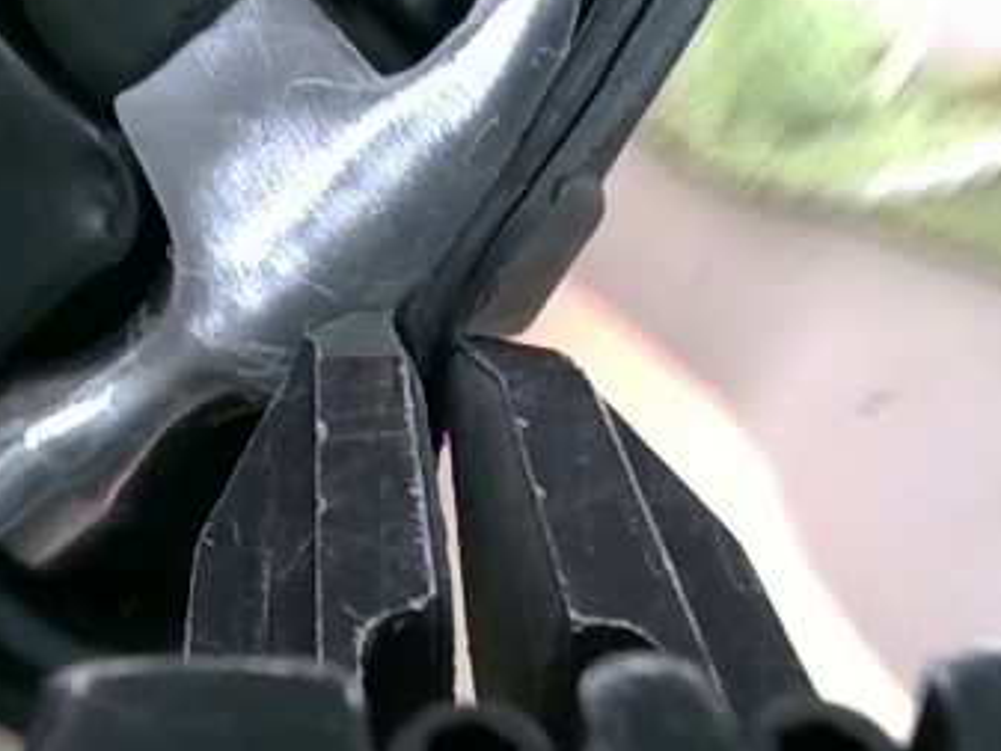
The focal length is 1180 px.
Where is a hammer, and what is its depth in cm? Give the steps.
Pixel: (298, 182)
Endpoints: (230, 7), (459, 236)
Apparent span = sqrt((459 - 230)^2 + (236 - 7)^2) = 324 px
Physical span: about 3.5 cm
Distance from the camera = focal length * physical span / apparent span = 1180 * 3.5 / 324 = 12.7 cm
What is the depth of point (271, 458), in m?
0.084
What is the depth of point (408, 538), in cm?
7.4
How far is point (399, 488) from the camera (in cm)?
7.8
